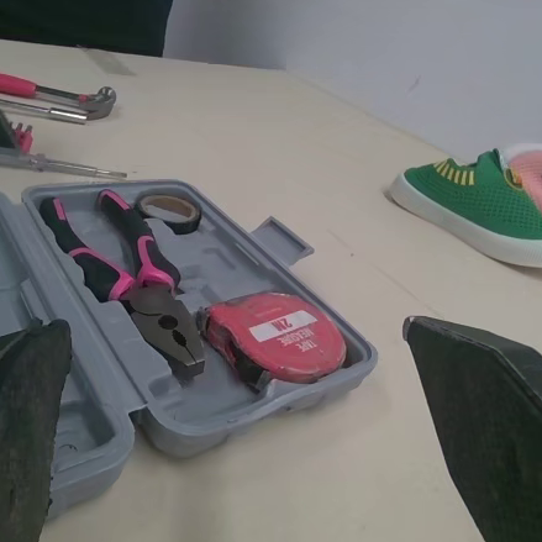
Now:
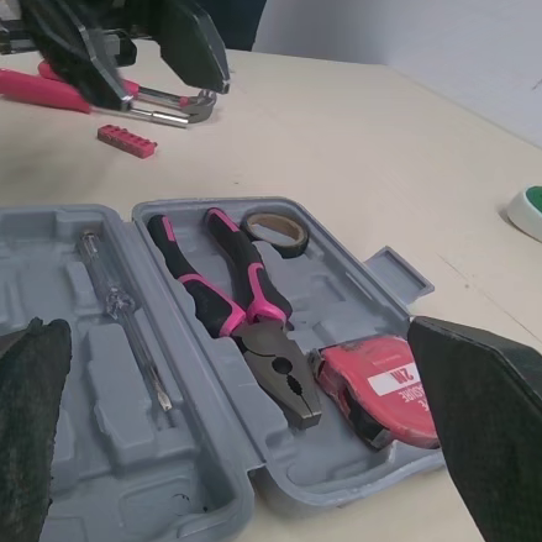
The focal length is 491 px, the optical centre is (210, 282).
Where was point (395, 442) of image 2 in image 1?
[274, 381]
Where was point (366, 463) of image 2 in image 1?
[249, 403]
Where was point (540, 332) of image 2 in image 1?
[414, 289]
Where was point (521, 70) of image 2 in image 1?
[399, 71]
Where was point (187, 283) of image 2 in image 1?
[76, 256]
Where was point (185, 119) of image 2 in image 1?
[84, 115]
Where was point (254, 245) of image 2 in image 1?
[146, 221]
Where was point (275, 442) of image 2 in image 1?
[162, 391]
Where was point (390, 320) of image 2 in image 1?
[275, 281]
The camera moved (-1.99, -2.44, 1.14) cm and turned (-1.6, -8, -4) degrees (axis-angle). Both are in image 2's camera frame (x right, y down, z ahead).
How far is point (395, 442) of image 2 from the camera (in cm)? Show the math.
In image 1: (274, 381)
Lens distortion: small
Corrected for the turn = (274, 381) rotated by (1.6, 8, 4) degrees = (338, 376)
Parallax in y = 376 - 442 = -66 px
Pixels from centre = 376 - 282 = 94 px
Depth = (focal length * move down - pixels from centre * move ahead) / parallax = (491 * (-2.44) - 94 * 1.14) / (-66) = (-1198.04 - 107.16) / (-66) = -1305.2 / (-66) = 19.8 cm
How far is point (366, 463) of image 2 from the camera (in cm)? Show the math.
In image 1: (249, 403)
Lens distortion: small
Corrected for the turn = (249, 403) rotated by (1.6, 8, 4) degrees = (310, 396)
Parallax in y = 396 - 463 = -67 px
Pixels from centre = 396 - 282 = 114 px
Depth = (focal length * move down - pixels from centre * move ahead) / parallax = (491 * (-2.44) - 114 * 1.14) / (-67) = (-1198.04 - 129.96) / (-67) = -1328 / (-67) = 19.8 cm
